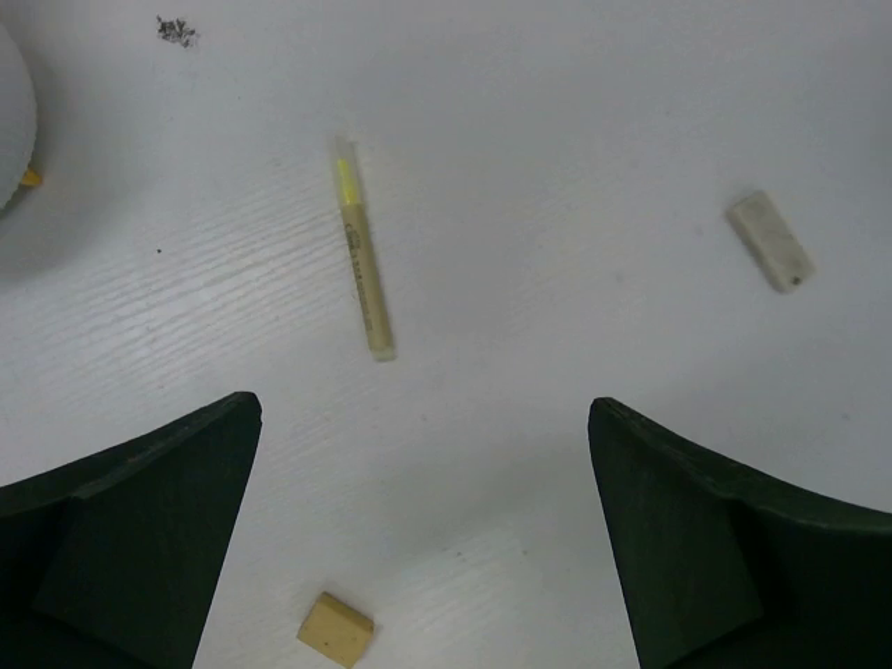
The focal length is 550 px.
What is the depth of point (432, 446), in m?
0.28
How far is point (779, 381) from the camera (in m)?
0.29
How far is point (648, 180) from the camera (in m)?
0.29
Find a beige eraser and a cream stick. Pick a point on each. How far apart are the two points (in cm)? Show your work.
Beige eraser: at (335, 627), depth: about 26.8 cm
Cream stick: at (361, 254), depth: about 28.1 cm
Gap in the image plane: about 18.7 cm
Depth gap = 28.1 - 26.8 = 1.3 cm
Total distance = sqrt(gap in the image plane^2 + depth gap^2) = sqrt(18.7^2 + 1.3^2) = 18.7 cm
